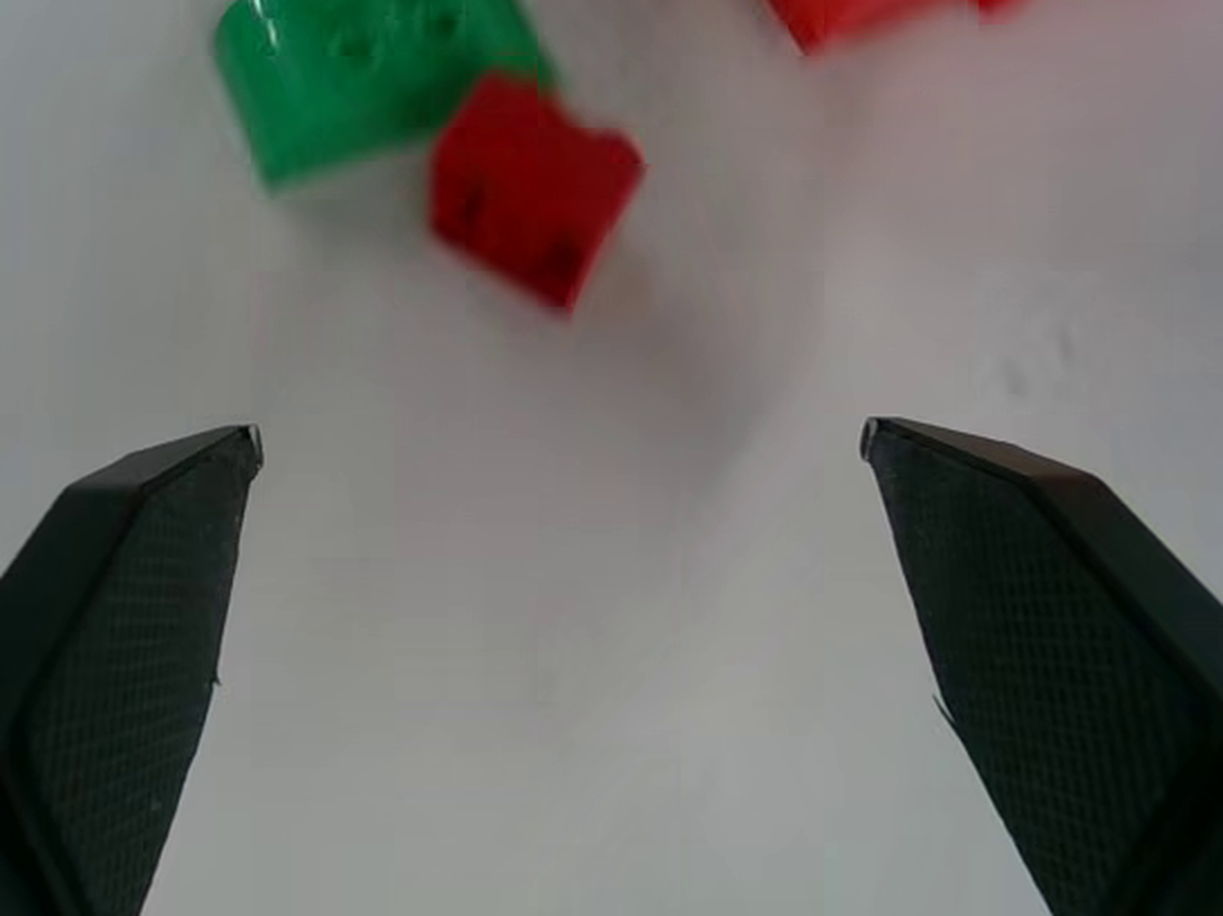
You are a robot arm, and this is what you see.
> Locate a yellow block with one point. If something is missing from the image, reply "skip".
skip
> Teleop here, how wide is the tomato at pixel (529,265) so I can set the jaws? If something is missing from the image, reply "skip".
skip
